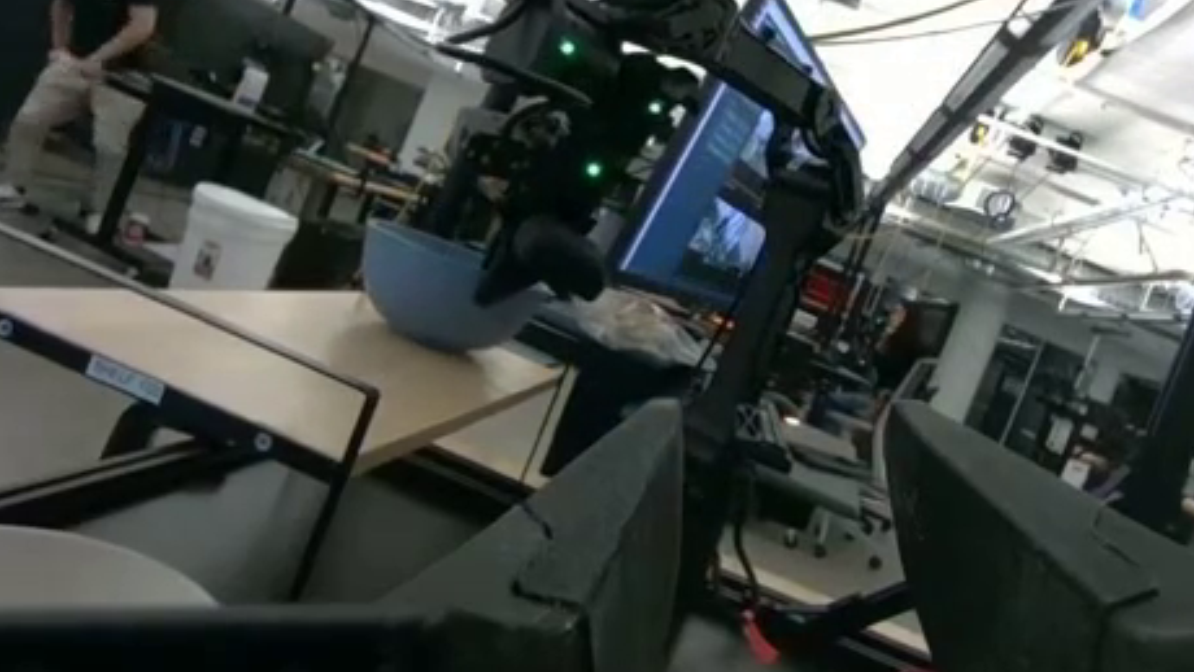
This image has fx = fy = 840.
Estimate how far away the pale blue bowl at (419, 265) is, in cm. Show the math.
Real span ≈ 12.5 cm
Edges: (363, 263), (520, 326)
Span in pixels = sqrt((520 - 363)^2 + (326 - 263)^2) = 169 px
Depth = focal length * real span / span in pixels = 840 * 12.5 / 169 = 62.1 cm
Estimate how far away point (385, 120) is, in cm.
459.1
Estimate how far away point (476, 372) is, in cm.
63.8
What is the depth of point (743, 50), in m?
0.605
